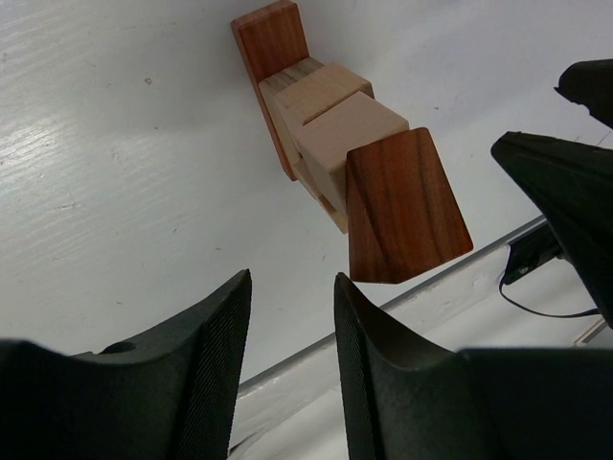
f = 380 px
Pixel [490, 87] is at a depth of 267 millimetres.
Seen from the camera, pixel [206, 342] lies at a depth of 81 millimetres.
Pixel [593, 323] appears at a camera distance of 838 millimetres.
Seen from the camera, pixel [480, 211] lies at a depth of 358 millimetres.
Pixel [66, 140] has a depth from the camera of 172 millimetres.
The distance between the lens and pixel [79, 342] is 246 millimetres.
